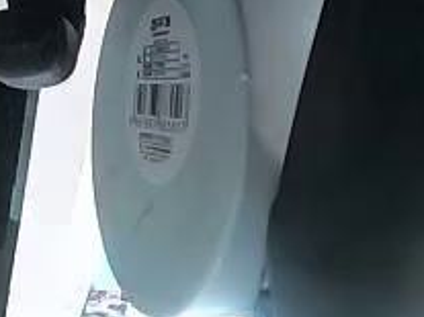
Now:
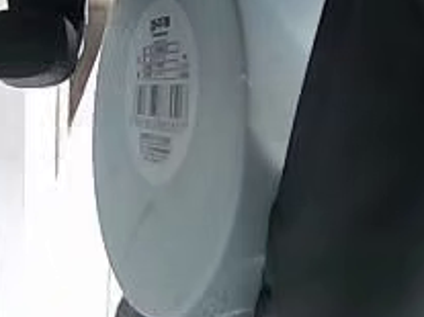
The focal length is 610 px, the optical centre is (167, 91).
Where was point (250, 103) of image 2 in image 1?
moved
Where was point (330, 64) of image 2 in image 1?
on the gripper
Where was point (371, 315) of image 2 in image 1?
on the gripper
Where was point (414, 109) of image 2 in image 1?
on the gripper
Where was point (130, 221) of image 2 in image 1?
on the gripper
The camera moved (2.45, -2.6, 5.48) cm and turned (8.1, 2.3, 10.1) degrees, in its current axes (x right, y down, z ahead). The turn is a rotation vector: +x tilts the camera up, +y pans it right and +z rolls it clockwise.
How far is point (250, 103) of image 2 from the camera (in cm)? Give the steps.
Same point in image 1: it moved, so can't triangulate
Estimated depth: about 7.8 cm
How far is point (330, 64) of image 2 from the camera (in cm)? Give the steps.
Same point in image 1: it moves with the camera, so can't triangulate
Estimated depth: about 6.3 cm
